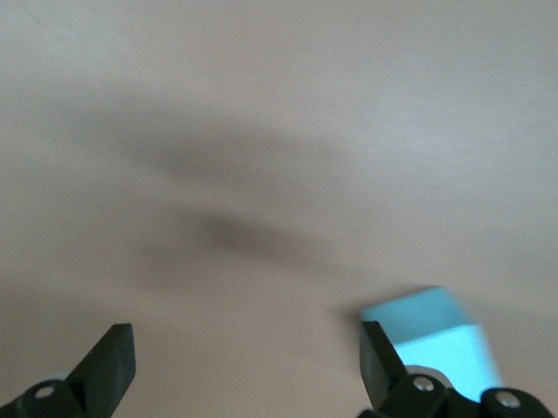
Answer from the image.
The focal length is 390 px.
How far away is the teal-blue block from the hand's fingertips? A rough figure will do.
Looks like 13 centimetres.
